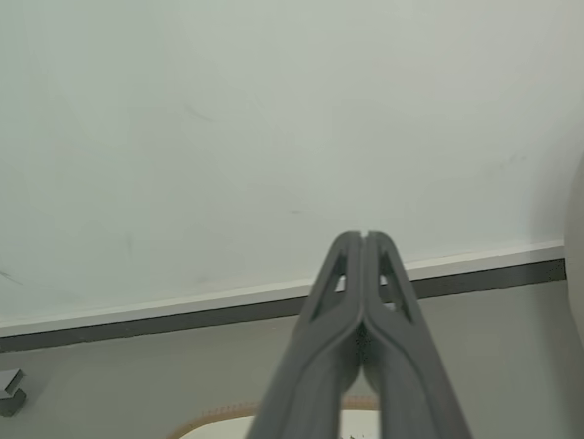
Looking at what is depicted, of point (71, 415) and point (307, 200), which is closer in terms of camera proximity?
point (307, 200)

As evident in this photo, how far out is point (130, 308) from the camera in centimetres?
89.5

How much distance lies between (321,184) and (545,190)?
0.299 metres

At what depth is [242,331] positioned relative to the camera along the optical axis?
847 mm

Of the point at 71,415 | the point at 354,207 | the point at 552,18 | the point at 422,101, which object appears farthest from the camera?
the point at 71,415

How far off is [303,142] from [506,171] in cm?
26.5

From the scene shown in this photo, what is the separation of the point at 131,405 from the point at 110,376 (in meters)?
0.096

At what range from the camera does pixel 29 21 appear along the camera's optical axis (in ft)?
2.021

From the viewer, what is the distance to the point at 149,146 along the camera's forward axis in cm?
68.6

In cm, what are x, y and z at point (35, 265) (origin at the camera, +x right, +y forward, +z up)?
(-42.9, 88.1, -7.8)

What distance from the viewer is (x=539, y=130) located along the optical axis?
54.6 cm

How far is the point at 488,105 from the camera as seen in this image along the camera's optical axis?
54.4cm

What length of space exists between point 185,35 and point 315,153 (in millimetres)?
205

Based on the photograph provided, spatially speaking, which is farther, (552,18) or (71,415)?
(71,415)

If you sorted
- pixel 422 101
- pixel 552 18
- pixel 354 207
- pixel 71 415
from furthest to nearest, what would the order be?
pixel 71 415
pixel 354 207
pixel 422 101
pixel 552 18

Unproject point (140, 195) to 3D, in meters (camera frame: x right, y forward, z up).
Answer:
(-0.217, 0.739, 0.035)

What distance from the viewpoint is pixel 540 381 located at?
21.86 inches

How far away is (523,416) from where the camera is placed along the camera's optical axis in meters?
0.531

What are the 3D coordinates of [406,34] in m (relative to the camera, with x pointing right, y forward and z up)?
(0.124, 0.520, 0.205)

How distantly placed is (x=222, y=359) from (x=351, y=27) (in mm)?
550

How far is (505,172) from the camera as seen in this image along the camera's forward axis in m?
0.588

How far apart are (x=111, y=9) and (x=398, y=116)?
1.153 feet
